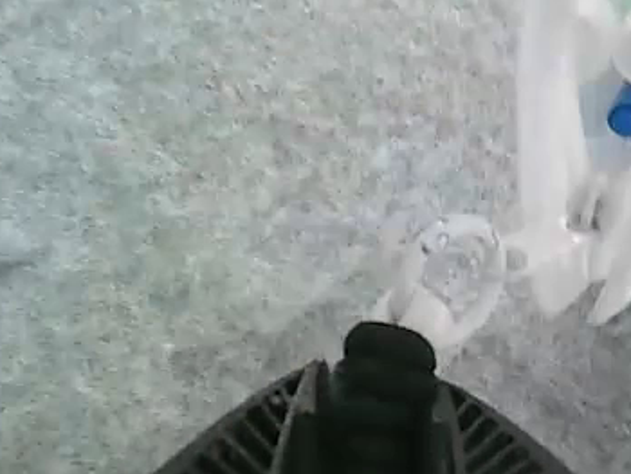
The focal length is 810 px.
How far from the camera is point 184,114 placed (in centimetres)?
26.8

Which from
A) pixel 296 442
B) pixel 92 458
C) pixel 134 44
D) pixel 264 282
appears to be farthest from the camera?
pixel 134 44

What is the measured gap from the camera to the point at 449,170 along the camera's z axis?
11.18 inches

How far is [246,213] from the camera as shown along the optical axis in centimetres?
25.6

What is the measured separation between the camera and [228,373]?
0.761 ft

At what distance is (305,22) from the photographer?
0.300 meters

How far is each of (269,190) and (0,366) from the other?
91mm

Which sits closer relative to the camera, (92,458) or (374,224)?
(92,458)

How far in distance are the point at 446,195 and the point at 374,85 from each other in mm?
49

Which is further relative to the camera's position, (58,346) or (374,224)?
(374,224)

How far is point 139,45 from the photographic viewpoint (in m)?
0.277

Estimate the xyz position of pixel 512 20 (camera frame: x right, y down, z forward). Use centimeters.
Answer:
(8.1, -9.0, 32.9)

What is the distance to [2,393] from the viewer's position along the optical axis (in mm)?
217

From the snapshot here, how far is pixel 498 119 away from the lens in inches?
11.85

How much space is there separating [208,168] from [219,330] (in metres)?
0.054

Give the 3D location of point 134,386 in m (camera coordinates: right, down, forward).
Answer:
(-0.047, 0.040, 0.225)

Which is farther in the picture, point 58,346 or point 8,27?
point 8,27

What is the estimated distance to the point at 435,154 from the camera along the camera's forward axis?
0.286m

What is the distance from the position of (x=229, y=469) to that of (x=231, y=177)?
6.56 inches

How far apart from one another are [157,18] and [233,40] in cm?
2.5

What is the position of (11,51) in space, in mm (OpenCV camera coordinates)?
(-92, -57, 264)

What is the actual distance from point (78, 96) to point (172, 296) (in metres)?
0.072

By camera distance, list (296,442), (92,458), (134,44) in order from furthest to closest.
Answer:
(134,44) > (92,458) > (296,442)
